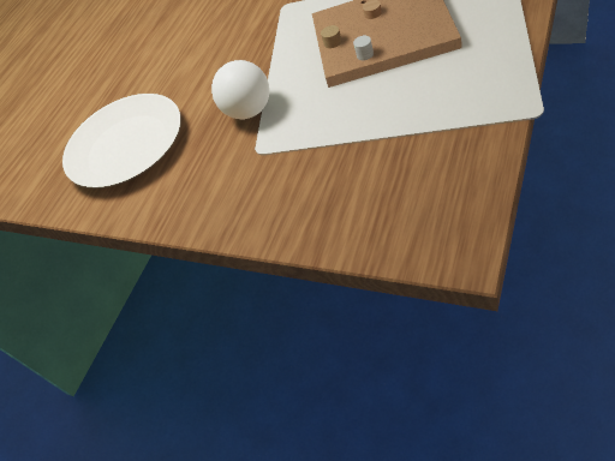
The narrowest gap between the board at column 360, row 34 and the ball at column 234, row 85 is 66 mm.
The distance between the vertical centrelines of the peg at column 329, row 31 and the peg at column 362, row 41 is 54 mm.
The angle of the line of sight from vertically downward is 40 degrees.
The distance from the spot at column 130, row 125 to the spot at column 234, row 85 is 181 mm.
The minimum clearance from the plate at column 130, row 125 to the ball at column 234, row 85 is 52 mm.
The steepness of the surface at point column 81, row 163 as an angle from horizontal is 29 degrees.
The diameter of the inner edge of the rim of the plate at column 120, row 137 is 150 mm.
